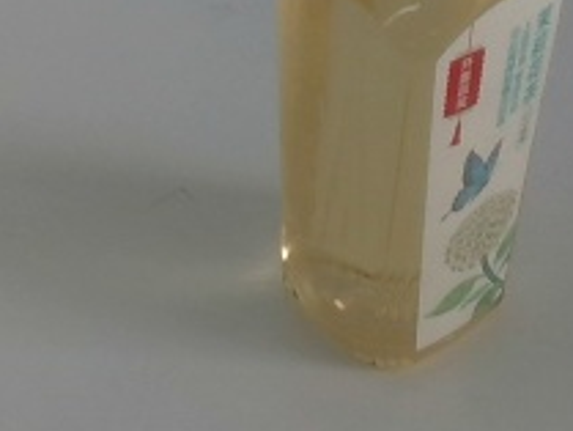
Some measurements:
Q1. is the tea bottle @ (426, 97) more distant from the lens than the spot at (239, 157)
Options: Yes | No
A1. No

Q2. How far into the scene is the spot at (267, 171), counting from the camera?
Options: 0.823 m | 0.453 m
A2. 0.453 m

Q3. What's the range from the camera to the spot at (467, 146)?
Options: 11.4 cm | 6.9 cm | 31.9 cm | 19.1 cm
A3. 31.9 cm

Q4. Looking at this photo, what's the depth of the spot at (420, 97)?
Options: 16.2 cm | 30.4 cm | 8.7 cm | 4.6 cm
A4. 30.4 cm

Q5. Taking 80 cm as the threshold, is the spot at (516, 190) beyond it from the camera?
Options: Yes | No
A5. No

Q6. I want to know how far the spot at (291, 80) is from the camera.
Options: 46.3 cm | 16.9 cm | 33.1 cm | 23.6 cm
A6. 33.1 cm

